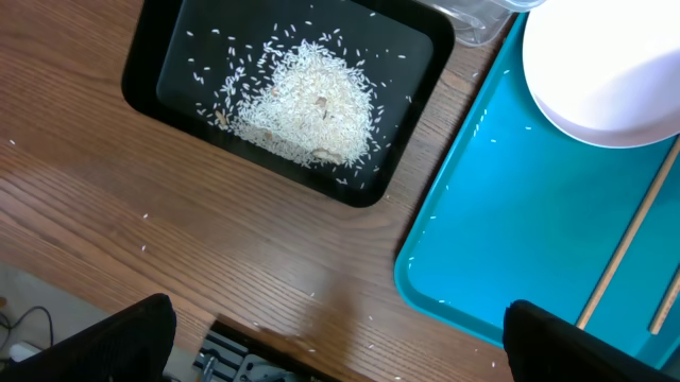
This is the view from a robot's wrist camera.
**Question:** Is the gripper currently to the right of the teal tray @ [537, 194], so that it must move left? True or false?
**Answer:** false

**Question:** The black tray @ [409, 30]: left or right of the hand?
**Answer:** For the black tray @ [409, 30], it's right.

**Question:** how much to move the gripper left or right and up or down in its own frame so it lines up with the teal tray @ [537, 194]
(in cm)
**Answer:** The sideways and vertical offset from the gripper's axis to the teal tray @ [537, 194] is 19.8 cm to the right and 8.3 cm down.

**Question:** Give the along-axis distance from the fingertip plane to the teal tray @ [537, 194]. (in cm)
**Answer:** Close to 24.1 cm.

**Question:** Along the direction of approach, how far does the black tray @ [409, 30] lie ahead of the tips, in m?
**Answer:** About 0.290 m.

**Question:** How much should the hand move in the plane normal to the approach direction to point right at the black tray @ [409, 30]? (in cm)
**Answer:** Shift 6.5 cm to the right and 6.7 cm up.

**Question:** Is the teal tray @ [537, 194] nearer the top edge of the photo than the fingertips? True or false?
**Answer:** True.

